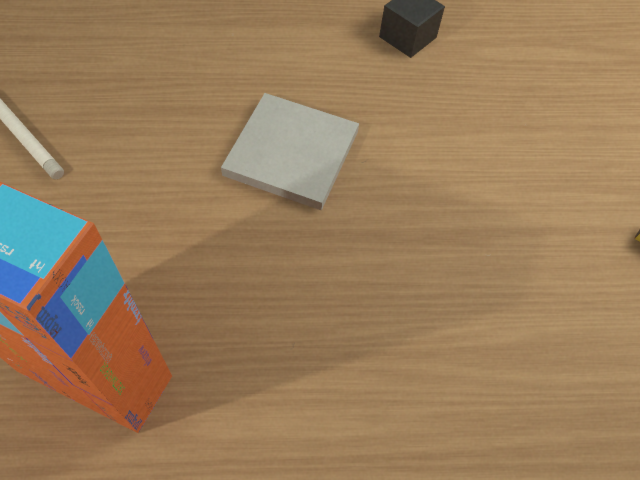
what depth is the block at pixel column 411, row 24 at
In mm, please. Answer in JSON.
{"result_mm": 491}
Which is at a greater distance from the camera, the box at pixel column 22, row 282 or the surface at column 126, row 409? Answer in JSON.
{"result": "surface at column 126, row 409"}
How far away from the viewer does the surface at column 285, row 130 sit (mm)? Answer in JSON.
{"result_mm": 461}
